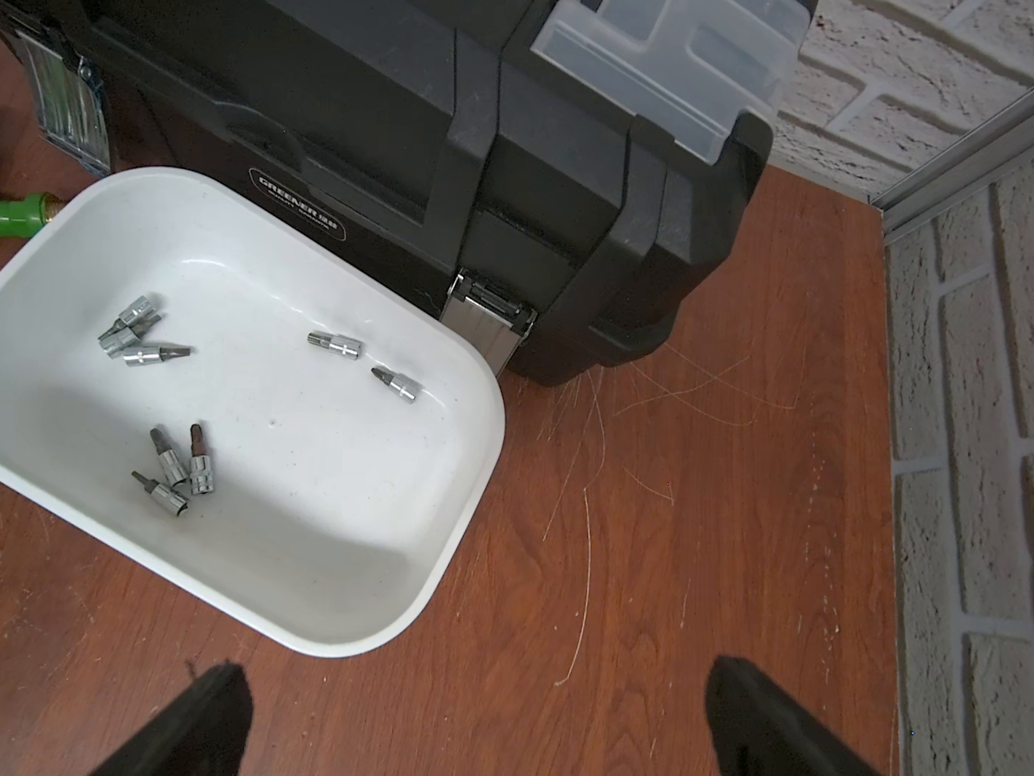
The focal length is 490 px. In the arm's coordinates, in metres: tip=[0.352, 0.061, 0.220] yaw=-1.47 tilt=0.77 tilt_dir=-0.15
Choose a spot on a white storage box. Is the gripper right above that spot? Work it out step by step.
White storage box: at (318, 543)
Going straight down, the gripper lands at: (413, 617)
Offset right in the image: about -0.051 m
Offset up in the image: about 0.033 m
Image right, in the arm's axes = (cos(yaw), sin(yaw)) = (cos(-1.47), sin(-1.47)) = (0.101, -0.995)
Image up, in the arm's axes = (-sin(yaw), cos(yaw)) = (0.995, 0.101)
Move = offset right * image right + offset up * image up = -0.051 * (0.101, -0.995) + 0.033 * (0.995, 0.101) = (0.028, 0.054) m
Target = tip + move = (0.352, 0.061) + (0.028, 0.054) = (0.380, 0.115) m
Distance to move = sqrt(0.028^2 + 0.054^2) = 0.061 m
Lined up (within 0.02 m)? 0.061 >= 0.02, so no
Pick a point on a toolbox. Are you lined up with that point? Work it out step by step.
Toolbox: at (513, 141)
Going straight down, the gripper lands at: (413, 617)
Offset right in the image: about 0.019 m
Offset up in the image: about 0.162 m
Image right, in the arm's axes = (cos(yaw), sin(yaw)) = (cos(-1.47), sin(-1.47)) = (0.101, -0.995)
Image up, in the arm's axes = (-sin(yaw), cos(yaw)) = (0.995, 0.101)
Move = offset right * image right + offset up * image up = 0.019 * (0.101, -0.995) + 0.162 * (0.995, 0.101) = (0.163, -0.003) m
Target = tip + move = (0.352, 0.061) + (0.163, -0.003) = (0.515, 0.058) m
Distance to move = sqrt(0.163^2 + (-0.003)^2) = 0.163 m
Lined up (within 0.02 m)? 0.163 >= 0.02, so no
